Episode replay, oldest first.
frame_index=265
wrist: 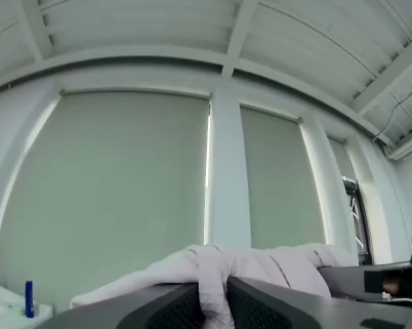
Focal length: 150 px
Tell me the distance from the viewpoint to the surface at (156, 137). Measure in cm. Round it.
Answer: Looks like 118cm.
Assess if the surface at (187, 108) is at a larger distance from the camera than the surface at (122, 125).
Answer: Yes.
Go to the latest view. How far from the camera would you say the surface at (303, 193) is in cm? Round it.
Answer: Its depth is about 114cm.
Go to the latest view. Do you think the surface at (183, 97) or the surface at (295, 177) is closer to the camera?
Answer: Should be the surface at (295, 177).
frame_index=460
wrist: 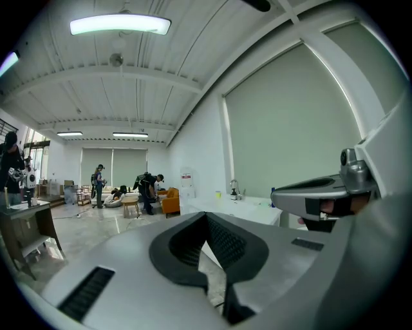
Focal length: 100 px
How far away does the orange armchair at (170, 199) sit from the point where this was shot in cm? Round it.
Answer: It's about 241cm away.
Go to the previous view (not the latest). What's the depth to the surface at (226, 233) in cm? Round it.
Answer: Somewhere near 73cm.
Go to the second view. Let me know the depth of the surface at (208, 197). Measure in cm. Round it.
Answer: It's 145cm away.
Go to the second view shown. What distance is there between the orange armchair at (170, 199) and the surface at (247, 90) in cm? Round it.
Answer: That's roughly 286cm.
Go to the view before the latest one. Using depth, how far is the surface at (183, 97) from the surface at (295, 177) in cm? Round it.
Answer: My estimate is 126cm.
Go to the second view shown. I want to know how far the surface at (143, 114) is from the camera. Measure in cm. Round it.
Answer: 233cm, roughly.
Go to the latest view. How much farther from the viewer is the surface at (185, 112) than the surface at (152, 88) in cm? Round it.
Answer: 78cm behind.
